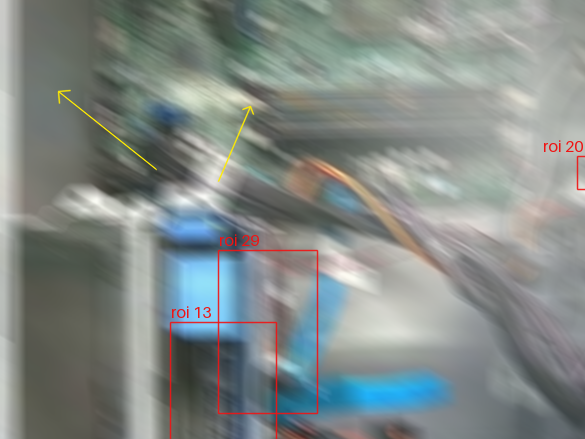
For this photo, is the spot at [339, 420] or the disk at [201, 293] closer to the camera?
disk at [201, 293]
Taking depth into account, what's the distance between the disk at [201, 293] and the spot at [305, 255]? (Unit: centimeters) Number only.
15.9
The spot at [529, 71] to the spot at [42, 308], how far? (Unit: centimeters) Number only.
30.2
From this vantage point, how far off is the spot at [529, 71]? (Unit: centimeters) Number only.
34.2
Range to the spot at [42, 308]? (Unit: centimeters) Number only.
24.6
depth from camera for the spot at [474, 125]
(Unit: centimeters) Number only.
32.1
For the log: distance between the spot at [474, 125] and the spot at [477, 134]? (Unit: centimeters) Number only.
1.7
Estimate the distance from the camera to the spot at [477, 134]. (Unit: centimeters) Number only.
30.5
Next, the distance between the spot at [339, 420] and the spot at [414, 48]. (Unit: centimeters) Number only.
22.3
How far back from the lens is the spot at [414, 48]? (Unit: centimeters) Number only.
33.3
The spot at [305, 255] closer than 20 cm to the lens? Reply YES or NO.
NO.
